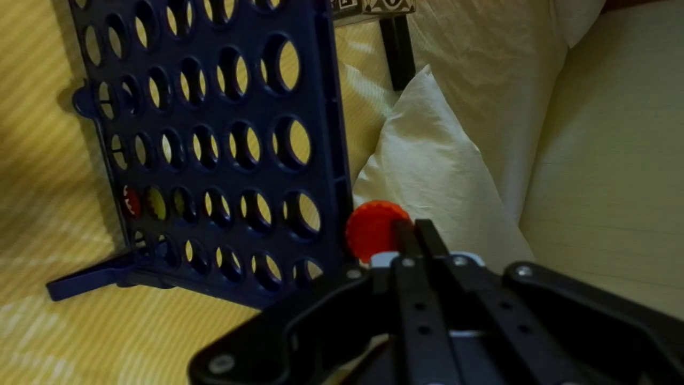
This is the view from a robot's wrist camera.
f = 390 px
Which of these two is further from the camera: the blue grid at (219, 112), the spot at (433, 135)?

the spot at (433, 135)

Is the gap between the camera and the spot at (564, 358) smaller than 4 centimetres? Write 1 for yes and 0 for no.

0

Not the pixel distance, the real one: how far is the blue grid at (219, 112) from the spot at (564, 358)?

18.2 centimetres

